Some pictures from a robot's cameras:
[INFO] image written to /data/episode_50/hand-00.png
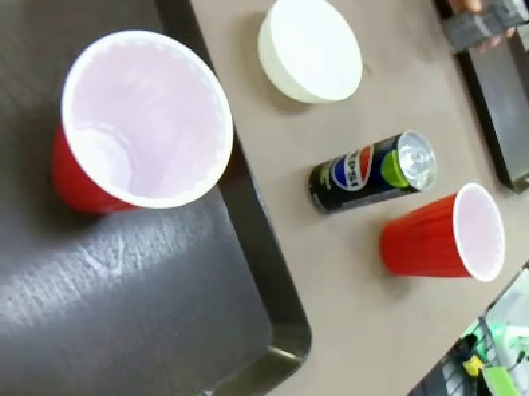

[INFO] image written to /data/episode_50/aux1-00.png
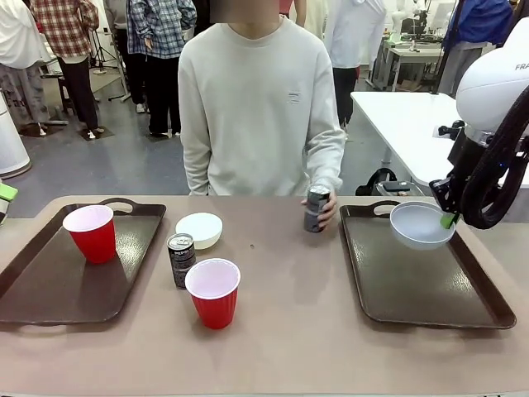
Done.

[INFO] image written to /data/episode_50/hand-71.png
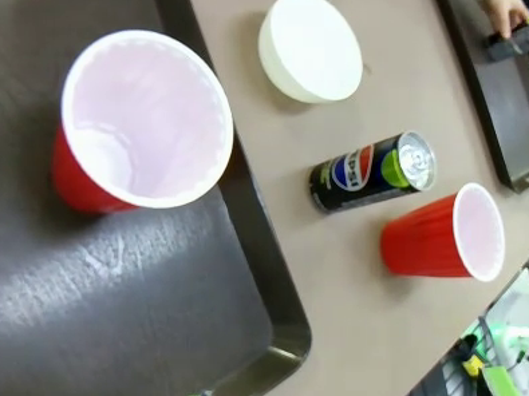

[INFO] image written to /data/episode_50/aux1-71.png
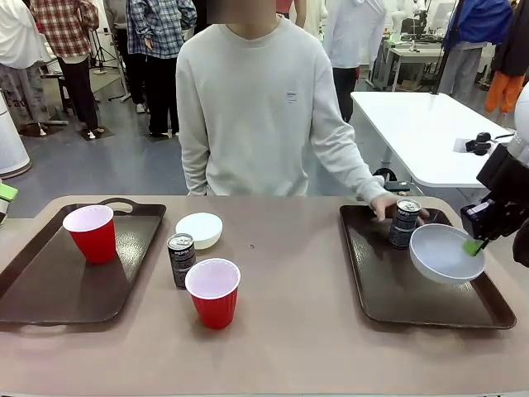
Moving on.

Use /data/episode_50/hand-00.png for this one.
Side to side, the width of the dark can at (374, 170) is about 5 cm.
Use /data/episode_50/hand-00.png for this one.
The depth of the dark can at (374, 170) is 41 cm.
